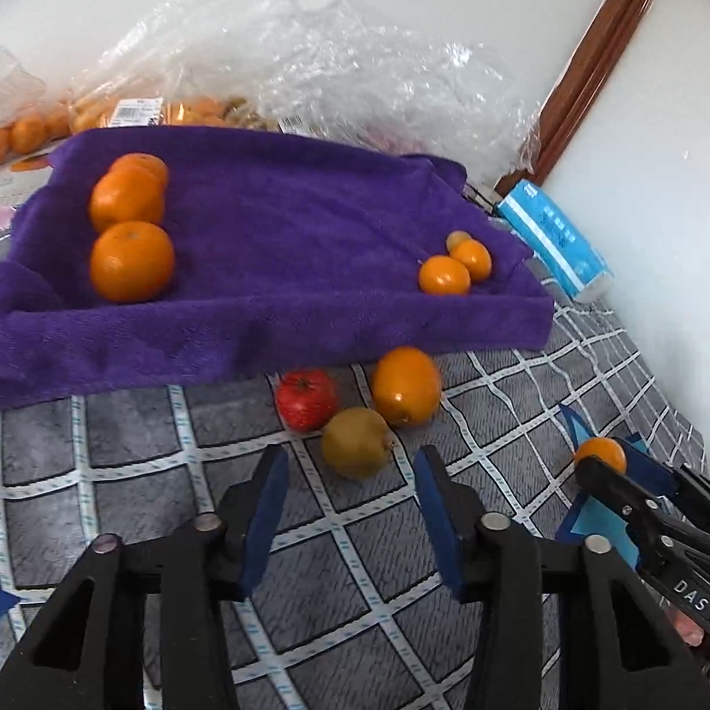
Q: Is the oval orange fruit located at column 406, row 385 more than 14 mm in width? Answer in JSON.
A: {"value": true}
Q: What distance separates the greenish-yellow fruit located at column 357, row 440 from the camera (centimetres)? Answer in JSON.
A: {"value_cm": 12.3}
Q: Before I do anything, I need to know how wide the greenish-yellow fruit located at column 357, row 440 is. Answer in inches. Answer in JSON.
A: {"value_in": 1.1}
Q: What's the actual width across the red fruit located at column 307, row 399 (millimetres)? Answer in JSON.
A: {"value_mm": 24}
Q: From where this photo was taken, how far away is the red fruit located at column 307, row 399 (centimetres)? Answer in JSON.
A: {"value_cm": 13.1}
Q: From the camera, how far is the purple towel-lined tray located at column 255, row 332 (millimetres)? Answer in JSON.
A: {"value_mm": 128}
